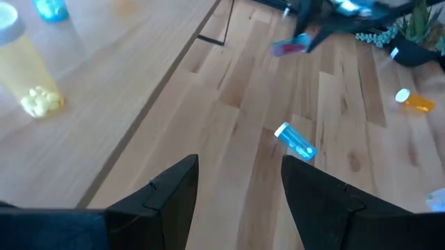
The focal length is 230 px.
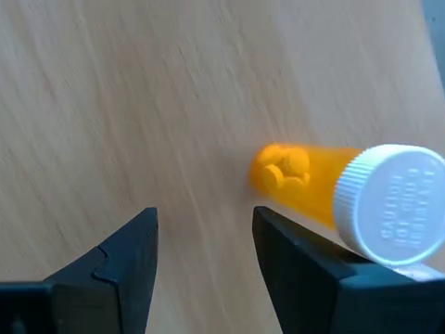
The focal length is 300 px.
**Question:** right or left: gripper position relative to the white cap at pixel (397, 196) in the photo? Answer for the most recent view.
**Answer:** left

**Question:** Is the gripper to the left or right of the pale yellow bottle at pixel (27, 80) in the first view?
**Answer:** right

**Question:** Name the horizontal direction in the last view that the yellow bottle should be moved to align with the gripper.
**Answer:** left

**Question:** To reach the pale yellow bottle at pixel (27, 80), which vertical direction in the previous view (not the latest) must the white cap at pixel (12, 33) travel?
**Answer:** down

